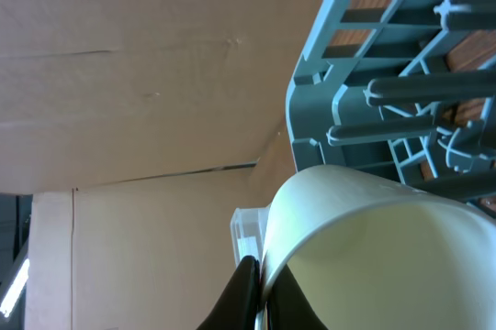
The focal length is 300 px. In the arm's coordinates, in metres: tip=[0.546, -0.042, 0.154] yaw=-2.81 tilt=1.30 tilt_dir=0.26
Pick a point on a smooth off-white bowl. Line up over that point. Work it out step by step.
Smooth off-white bowl: at (403, 260)
Spot straight below the gripper: (448, 238)
Gap right in the image ≈ -0.013 m
Gap up in the image ≈ -0.021 m
Image right, in the arm's axes = (cos(yaw), sin(yaw)) = (cos(-2.81), sin(-2.81)) = (-0.946, -0.326)
Image up, in the arm's axes = (-sin(yaw), cos(yaw)) = (0.326, -0.946)
Move = gap right × image right + gap up × image up = -0.013 × (-0.946, -0.326) + (-0.021) × (0.326, -0.946) = (0.005, 0.024) m
Target = tip + move = (0.546, -0.042) + (0.005, 0.024) = (0.551, -0.018) m
Length of the move = √(0.005² + 0.024²) = 0.025 m
Lined up already (within 0.02 m)? 0.025 ≥ 0.02, so no
